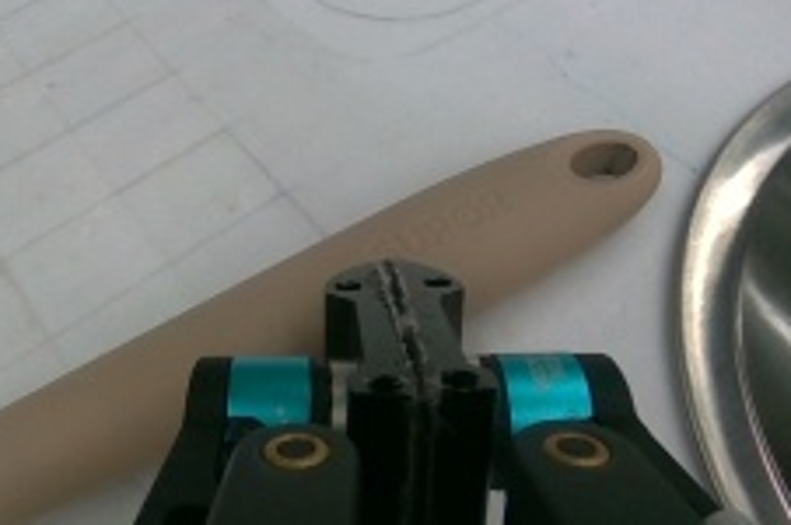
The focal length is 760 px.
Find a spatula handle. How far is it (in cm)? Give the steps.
Pixel: (92, 442)
Edge pixels: (78, 368), (129, 471)
Apparent span = √((129 - 78)² + (471 - 368)²) = 115 px
Actual span ≈ 1.5 cm
Depth = focal length · actual span / apparent span = 760 · 1.5 / 115 = 9.9 cm
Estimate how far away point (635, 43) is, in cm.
15.0
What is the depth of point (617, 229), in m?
0.124
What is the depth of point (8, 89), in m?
0.155
